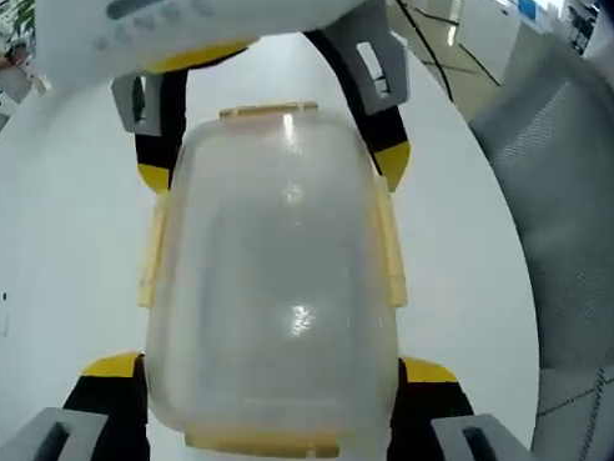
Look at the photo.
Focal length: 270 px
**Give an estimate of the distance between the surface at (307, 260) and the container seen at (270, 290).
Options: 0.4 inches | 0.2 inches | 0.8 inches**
0.8 inches

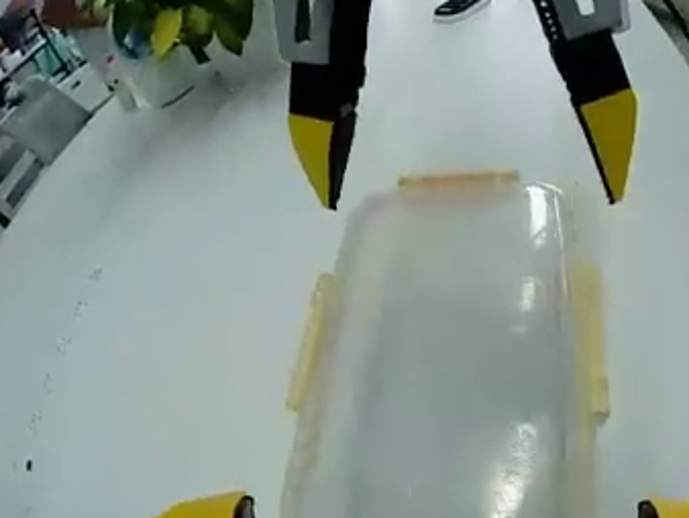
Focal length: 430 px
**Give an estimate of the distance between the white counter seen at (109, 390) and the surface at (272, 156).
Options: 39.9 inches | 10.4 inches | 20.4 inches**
10.4 inches

